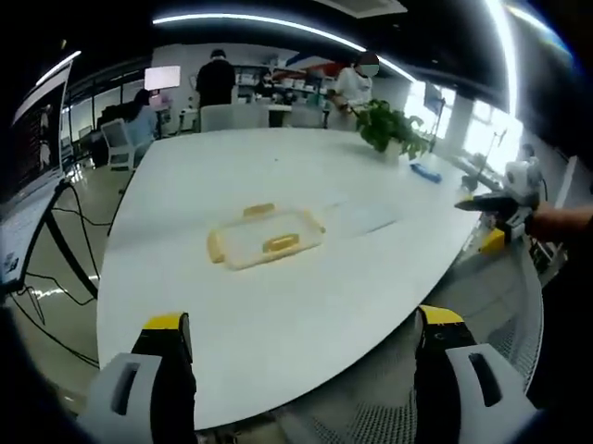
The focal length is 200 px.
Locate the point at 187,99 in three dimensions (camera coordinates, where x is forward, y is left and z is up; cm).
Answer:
(309.7, 248.4, 265.5)

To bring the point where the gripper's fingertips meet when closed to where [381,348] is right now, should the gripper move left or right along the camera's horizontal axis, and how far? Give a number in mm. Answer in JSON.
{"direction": "right", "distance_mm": 105}

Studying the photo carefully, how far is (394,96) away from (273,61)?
140.91 inches

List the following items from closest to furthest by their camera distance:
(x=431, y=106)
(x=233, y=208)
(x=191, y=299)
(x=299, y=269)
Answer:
(x=191, y=299), (x=299, y=269), (x=233, y=208), (x=431, y=106)

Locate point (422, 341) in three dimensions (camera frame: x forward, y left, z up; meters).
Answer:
(0.069, -0.059, -0.058)

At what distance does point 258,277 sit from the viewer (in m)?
0.270

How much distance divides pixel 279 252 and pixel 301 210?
0.477 ft

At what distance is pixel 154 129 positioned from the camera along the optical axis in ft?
5.327

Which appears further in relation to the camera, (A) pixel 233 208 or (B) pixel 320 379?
(A) pixel 233 208

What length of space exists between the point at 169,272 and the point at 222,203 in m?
0.205

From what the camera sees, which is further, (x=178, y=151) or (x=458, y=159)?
(x=458, y=159)

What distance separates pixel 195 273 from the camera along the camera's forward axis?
0.253 metres

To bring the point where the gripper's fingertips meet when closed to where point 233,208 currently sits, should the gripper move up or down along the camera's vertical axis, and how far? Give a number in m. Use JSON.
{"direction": "up", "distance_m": 0.079}

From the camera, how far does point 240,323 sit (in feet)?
0.683

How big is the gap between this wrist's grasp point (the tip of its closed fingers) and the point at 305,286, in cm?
15.1

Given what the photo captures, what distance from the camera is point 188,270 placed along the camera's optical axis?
25.4cm

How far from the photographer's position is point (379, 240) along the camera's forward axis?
379mm

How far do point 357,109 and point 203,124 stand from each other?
121.8cm

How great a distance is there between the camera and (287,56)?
3.699 meters

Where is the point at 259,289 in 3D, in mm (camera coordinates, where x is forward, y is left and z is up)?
(255, 58, -92)

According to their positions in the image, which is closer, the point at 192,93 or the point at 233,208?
the point at 233,208

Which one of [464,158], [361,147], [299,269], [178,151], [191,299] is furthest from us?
[464,158]

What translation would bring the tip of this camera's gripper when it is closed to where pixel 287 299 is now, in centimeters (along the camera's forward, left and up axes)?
(12.4, 1.7, -5.3)

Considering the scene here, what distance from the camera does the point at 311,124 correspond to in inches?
101.37

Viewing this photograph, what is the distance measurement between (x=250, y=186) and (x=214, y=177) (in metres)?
0.121

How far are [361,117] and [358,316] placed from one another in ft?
2.972

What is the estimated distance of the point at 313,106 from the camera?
8.119 feet
